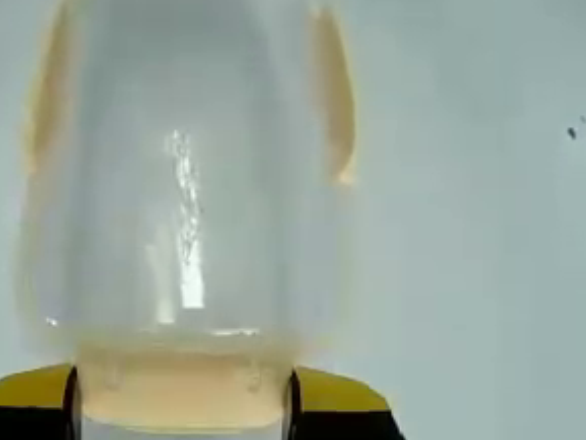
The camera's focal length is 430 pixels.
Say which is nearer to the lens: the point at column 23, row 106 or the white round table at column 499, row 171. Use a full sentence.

Comparing the point at column 23, row 106 and the white round table at column 499, row 171, the smaller distance from the camera belongs to the point at column 23, row 106.

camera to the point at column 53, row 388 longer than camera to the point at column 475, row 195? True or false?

False

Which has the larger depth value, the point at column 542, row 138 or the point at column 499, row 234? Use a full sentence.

In terms of distance to the camera, between the point at column 542, row 138 and the point at column 499, row 234 the larger belongs to the point at column 542, row 138.

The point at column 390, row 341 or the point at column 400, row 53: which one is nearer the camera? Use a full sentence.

Depth-wise, of the point at column 390, row 341 and the point at column 400, row 53, the nearer is the point at column 390, row 341.

